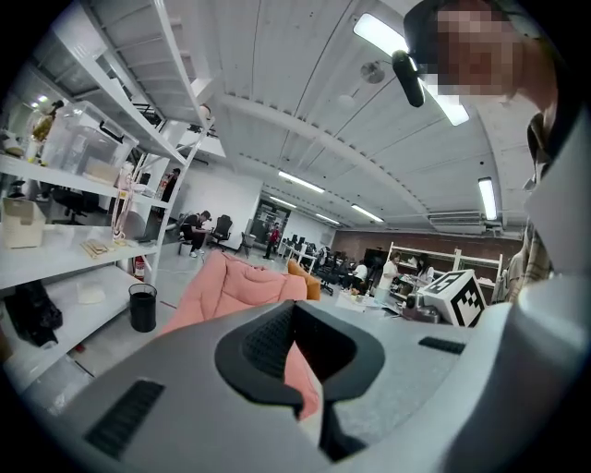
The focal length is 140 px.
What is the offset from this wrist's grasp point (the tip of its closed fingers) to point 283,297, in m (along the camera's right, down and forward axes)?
(-0.079, 0.328, 0.687)

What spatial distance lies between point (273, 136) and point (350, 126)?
1.460m

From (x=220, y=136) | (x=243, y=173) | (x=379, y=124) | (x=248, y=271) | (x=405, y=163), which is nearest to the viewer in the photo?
(x=248, y=271)

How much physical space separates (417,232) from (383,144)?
122.46 inches

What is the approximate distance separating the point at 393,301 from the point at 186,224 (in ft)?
16.798

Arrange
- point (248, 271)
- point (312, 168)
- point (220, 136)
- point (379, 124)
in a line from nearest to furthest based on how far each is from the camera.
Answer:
point (248, 271) < point (379, 124) < point (220, 136) < point (312, 168)

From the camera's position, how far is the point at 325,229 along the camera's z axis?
4811mm

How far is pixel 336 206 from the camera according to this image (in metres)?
4.409

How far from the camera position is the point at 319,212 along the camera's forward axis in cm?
453.7

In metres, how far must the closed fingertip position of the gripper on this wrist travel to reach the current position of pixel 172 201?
1.467

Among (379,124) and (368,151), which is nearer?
(379,124)

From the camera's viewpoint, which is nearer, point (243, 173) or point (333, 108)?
point (333, 108)

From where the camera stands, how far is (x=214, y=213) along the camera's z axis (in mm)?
3997

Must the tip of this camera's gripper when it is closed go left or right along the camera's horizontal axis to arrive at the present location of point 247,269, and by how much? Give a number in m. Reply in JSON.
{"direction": "left", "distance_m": 0.298}

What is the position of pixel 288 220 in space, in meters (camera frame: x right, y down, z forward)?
(-0.206, -0.479, 4.554)

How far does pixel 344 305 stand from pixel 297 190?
3.518 meters

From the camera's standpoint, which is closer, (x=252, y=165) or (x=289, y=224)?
(x=252, y=165)

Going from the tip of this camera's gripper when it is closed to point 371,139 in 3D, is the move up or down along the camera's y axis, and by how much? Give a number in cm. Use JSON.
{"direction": "up", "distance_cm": 149.1}

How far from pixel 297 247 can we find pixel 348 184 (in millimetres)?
2420

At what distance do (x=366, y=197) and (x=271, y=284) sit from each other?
11.985 ft

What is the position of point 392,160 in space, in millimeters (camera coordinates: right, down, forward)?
(1651, -1258, 1897)

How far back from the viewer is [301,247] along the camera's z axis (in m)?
4.443

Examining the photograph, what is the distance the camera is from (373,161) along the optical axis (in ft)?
7.028

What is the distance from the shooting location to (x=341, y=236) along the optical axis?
5.439 meters

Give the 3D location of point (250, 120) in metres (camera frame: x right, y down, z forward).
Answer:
(-0.790, -2.053, 2.024)

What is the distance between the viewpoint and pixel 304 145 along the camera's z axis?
7.889 feet

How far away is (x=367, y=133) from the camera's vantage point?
1.625 metres
